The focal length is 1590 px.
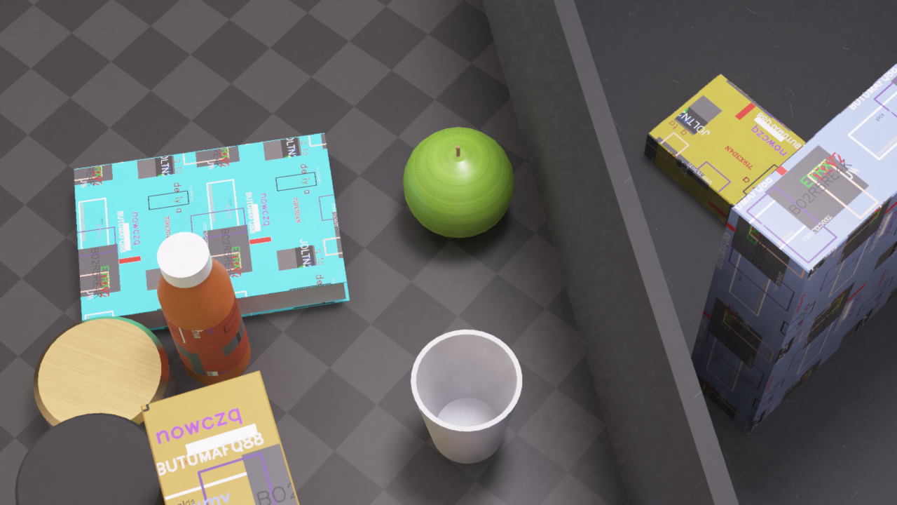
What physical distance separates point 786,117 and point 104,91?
486 mm

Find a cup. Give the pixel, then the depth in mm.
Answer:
(467, 393), 1013 mm

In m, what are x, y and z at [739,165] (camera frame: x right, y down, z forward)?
(0.195, -0.058, 1.068)

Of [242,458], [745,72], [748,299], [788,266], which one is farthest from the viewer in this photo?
[745,72]

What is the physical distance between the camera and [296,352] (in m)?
1.04

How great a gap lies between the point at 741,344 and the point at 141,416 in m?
0.37

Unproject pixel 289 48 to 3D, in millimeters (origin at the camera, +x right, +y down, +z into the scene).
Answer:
(-115, -149, 1159)

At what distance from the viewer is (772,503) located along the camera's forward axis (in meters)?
0.98

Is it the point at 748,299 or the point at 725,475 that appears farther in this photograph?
the point at 748,299

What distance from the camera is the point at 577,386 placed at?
1.02 m

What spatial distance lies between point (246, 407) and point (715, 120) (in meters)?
0.45

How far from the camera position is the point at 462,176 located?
1.03 meters

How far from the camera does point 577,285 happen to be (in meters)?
1.01

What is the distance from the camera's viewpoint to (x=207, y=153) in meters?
1.08

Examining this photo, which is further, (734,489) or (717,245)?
(717,245)

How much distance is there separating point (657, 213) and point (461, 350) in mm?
193

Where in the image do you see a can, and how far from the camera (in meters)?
[102,371], 0.997 meters

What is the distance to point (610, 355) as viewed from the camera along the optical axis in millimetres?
949

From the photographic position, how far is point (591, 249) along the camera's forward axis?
3.085ft
